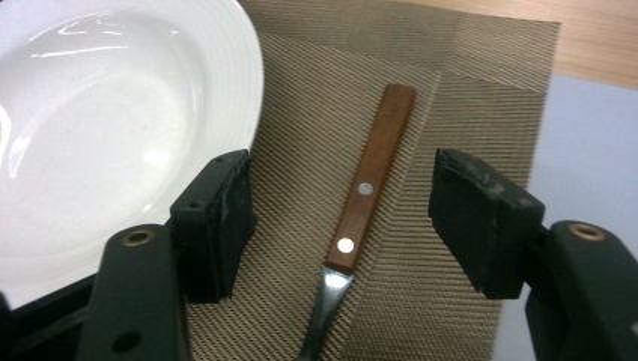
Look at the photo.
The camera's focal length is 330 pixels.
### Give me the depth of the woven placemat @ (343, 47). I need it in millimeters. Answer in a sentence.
The woven placemat @ (343, 47) appears at a camera distance of 198 millimeters.

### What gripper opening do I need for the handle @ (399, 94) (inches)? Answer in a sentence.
A gripper closing on the handle @ (399, 94) needs an opening of about 0.5 inches.

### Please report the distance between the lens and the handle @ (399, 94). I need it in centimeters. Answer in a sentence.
The handle @ (399, 94) appears at a camera distance of 16.6 centimeters.

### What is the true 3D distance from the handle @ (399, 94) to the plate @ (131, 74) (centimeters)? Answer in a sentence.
The handle @ (399, 94) and the plate @ (131, 74) sit about 15.9 centimeters from each other.

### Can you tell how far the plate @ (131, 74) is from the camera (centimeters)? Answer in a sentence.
In this image, the depth of the plate @ (131, 74) is roughly 19.7 centimeters.

